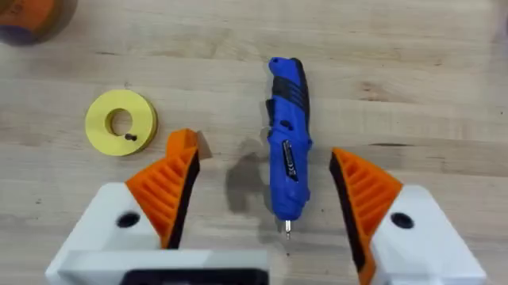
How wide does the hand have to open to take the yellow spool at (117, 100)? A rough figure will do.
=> Approximately 0.09 m
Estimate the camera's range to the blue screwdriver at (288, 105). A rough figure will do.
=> Approximately 0.36 m
